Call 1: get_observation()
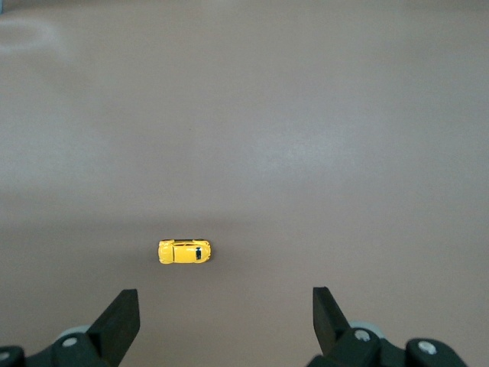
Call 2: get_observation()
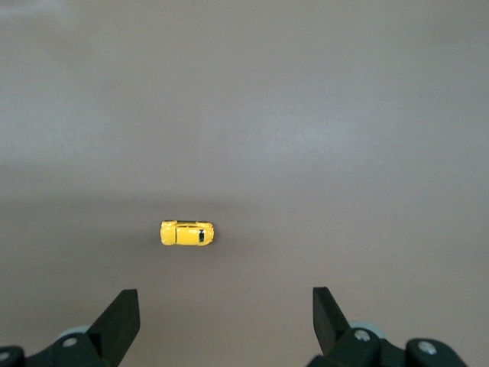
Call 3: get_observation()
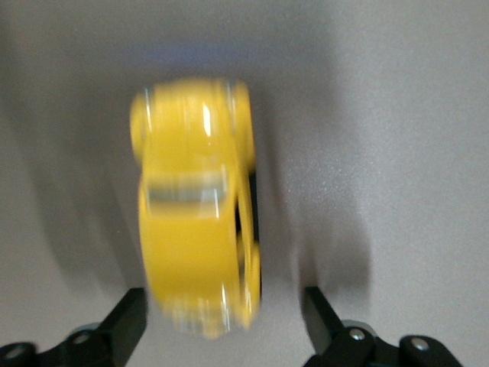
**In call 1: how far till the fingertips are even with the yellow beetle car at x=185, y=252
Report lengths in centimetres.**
40.6

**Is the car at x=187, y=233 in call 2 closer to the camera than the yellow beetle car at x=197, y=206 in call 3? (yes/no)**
No

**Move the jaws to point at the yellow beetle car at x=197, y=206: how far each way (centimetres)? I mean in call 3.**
left by 0.7, up by 5.9

